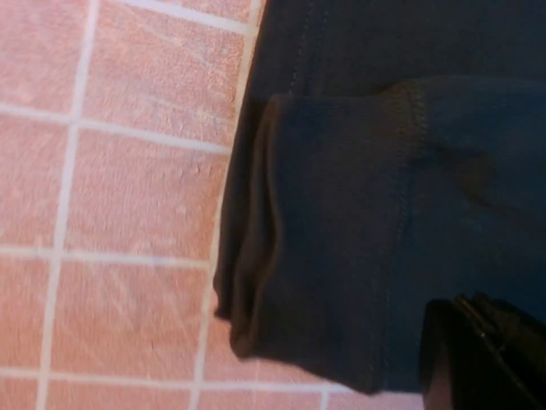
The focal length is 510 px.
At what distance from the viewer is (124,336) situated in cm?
16.6

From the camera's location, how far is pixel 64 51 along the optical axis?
150 mm

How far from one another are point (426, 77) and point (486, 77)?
22 millimetres

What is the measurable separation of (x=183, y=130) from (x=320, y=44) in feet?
0.18

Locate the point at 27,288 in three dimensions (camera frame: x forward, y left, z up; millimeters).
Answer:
(156, 74, -25)

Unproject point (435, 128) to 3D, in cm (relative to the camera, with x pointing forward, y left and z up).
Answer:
(17.8, -5.6, 2.6)

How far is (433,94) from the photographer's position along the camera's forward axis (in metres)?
0.18

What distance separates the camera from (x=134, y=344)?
0.548 feet

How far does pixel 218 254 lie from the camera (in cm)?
17.1

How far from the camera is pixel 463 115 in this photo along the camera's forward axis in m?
0.18

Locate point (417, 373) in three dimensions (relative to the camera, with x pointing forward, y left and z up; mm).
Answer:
(191, -53, -62)

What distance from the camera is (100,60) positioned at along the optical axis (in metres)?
0.15

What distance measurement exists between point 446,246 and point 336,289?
0.04 meters

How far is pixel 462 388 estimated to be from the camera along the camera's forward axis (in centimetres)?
8.5

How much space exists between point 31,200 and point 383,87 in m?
0.12

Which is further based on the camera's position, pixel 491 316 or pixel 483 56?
pixel 483 56

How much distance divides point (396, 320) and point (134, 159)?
106 millimetres

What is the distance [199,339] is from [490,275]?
0.359 ft

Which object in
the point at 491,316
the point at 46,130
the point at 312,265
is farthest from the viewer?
the point at 312,265

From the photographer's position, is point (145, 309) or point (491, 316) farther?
point (145, 309)

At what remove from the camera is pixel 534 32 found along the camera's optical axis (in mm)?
191

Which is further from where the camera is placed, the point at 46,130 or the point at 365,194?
the point at 365,194

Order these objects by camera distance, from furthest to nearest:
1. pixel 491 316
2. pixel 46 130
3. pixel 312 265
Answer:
1. pixel 312 265
2. pixel 46 130
3. pixel 491 316
